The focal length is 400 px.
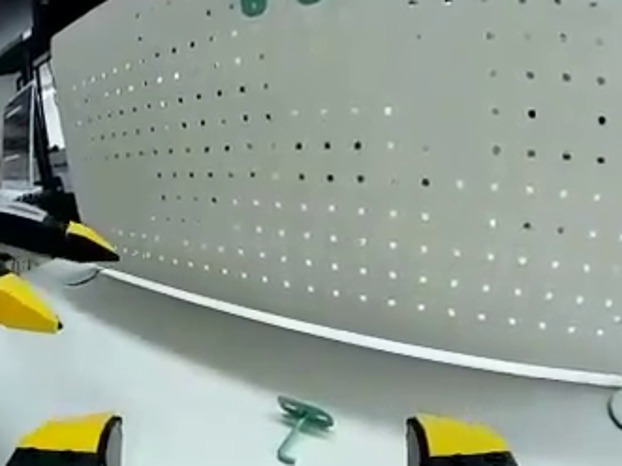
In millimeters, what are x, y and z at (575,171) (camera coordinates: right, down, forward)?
(181, -40, 224)

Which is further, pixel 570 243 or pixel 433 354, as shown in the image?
pixel 433 354

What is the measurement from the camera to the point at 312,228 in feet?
1.119

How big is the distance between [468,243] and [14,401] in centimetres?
41.6

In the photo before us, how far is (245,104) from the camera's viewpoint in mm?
329

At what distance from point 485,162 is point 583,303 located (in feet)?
0.434

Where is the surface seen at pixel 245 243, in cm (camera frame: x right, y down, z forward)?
(-6.4, 1.0, 38.4)

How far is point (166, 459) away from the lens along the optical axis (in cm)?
23.1

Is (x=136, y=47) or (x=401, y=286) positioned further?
(x=136, y=47)

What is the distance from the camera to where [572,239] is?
0.239m

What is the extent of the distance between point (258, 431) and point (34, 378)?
0.777ft

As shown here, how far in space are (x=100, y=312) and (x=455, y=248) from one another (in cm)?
40.4

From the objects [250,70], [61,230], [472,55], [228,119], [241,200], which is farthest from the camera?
[241,200]

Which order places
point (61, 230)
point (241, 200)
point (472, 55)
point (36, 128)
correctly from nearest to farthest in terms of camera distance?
point (472, 55)
point (61, 230)
point (241, 200)
point (36, 128)

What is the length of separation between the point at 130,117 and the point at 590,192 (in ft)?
1.469

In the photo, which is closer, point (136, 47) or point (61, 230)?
point (61, 230)

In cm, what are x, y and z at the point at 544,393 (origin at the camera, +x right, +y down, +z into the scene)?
(19.1, 12.6, 26.1)

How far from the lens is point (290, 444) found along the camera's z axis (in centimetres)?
24.6

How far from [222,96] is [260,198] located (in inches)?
3.90

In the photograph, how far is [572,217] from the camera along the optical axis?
9.25 inches

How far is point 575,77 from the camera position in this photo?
204mm

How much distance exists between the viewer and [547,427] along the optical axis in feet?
0.748

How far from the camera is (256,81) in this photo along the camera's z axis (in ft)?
1.036
